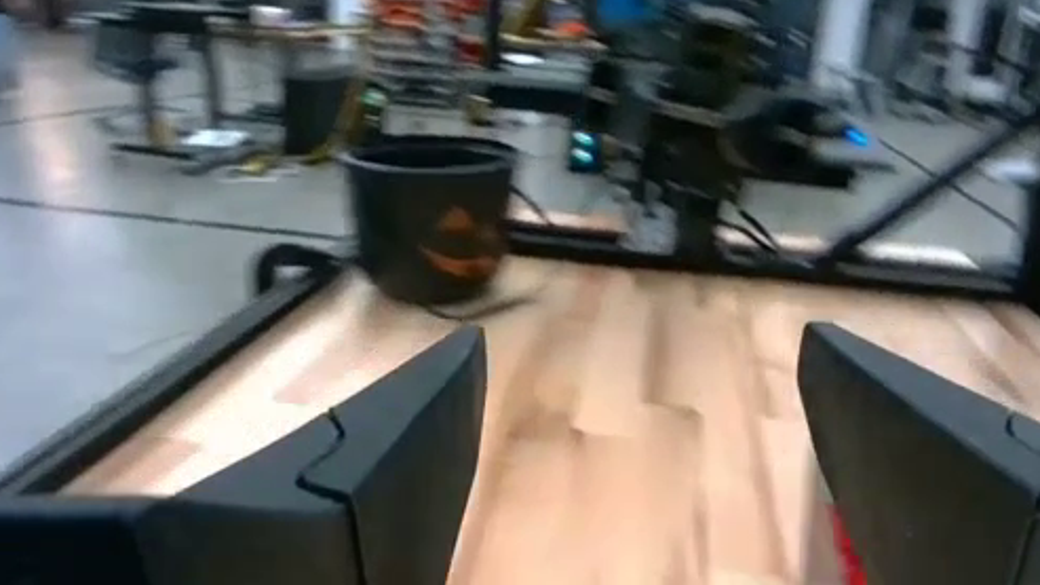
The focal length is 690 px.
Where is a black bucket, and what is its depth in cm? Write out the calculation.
Position in the image: (427, 182)
Edge pixels: (353, 219), (503, 219)
Size in pixels = 503 - 353 = 150 px
True size ≈ 13.5 cm
Distance = focal length × true size / size in pixels = 690 × 13.5 / 150 = 62.1 cm
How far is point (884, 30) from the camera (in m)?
4.565
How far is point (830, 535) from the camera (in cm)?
38.5
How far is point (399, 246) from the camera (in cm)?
60.9
